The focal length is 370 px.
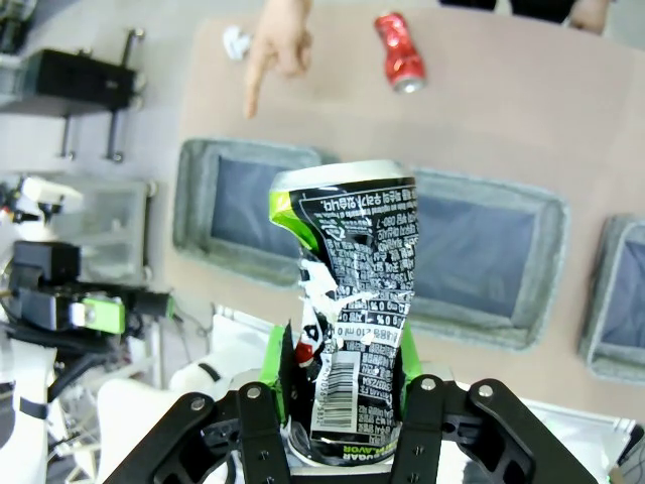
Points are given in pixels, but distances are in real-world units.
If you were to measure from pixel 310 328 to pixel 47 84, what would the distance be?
2.090 m

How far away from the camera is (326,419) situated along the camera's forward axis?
11.3 centimetres

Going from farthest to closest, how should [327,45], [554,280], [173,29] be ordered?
[173,29]
[327,45]
[554,280]

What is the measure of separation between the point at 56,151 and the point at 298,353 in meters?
3.359

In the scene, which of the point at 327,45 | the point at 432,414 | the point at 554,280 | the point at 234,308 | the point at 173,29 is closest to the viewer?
the point at 432,414

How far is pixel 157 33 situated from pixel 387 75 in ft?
6.828

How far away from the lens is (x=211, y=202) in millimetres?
703

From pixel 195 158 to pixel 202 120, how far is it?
10.0cm

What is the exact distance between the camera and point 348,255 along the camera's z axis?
11.0 cm

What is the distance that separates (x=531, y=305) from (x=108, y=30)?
3081mm

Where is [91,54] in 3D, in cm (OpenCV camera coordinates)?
(-182.0, -155.1, 221.6)

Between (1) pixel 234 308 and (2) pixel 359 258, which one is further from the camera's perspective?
(1) pixel 234 308

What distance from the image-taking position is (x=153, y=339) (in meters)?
2.130

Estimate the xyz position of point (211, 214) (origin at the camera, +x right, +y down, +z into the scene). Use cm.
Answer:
(-21.8, -7.3, 70.7)

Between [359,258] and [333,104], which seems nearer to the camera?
[359,258]

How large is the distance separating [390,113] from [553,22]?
0.374 m

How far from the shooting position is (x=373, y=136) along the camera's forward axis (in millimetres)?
564

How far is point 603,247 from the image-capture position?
1.397 feet

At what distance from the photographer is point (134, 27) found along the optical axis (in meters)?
1.963

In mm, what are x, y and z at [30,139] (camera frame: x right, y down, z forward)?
(-2913, -1118, 2749)

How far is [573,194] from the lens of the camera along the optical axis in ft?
1.471

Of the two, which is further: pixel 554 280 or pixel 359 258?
pixel 554 280

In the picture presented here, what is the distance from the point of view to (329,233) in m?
0.110
